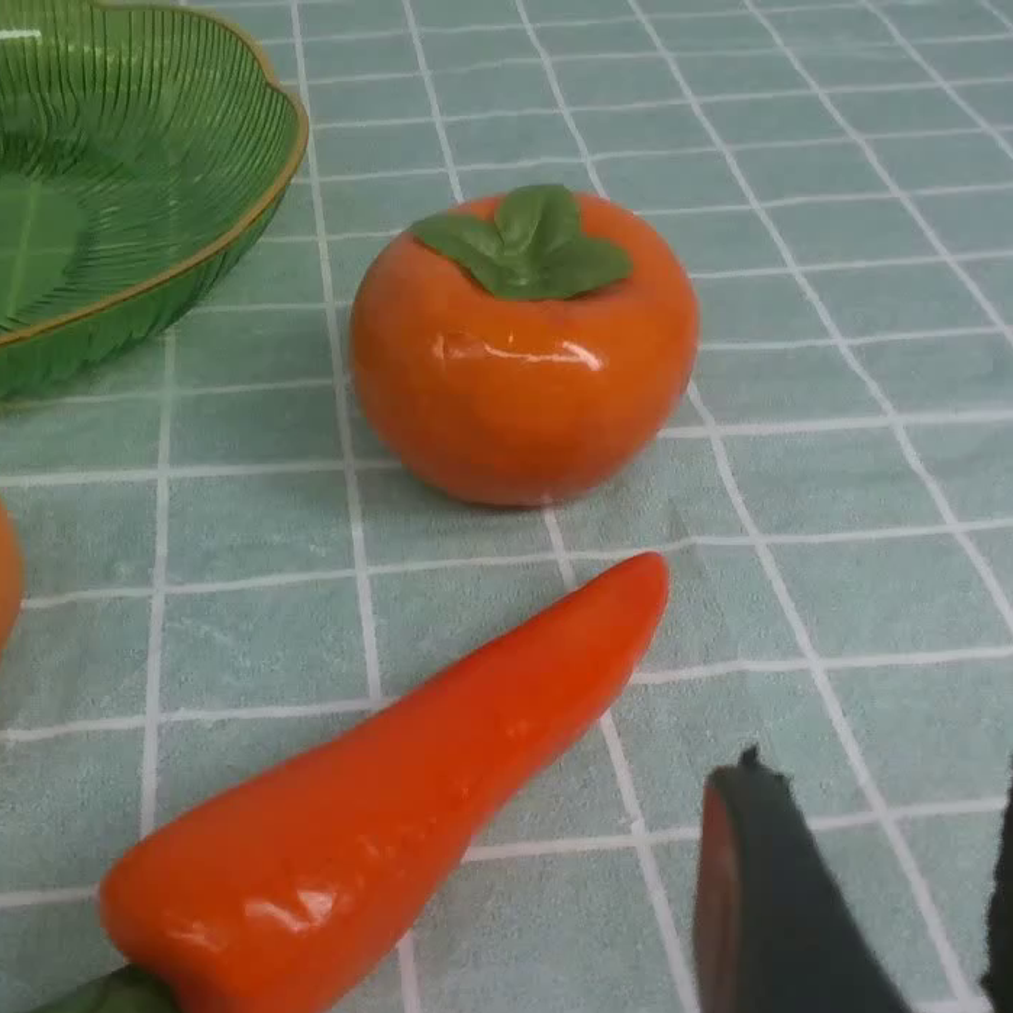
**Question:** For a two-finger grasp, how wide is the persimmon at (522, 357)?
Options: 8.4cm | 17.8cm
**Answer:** 8.4cm

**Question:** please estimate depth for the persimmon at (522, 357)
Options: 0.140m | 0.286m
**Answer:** 0.286m

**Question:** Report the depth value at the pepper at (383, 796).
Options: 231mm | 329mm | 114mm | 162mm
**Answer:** 231mm

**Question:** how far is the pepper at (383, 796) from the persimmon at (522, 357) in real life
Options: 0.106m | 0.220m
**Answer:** 0.106m

